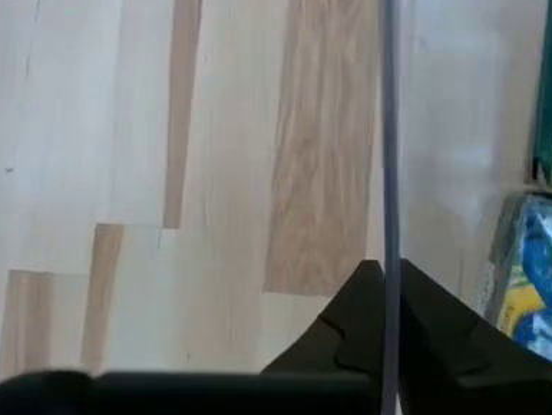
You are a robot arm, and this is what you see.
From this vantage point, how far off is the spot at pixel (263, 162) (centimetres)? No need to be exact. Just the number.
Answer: 22
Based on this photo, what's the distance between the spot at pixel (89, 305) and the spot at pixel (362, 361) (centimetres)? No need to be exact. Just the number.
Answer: 21
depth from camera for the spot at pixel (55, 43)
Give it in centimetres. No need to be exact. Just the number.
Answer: 26
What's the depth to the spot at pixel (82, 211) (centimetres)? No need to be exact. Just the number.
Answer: 25
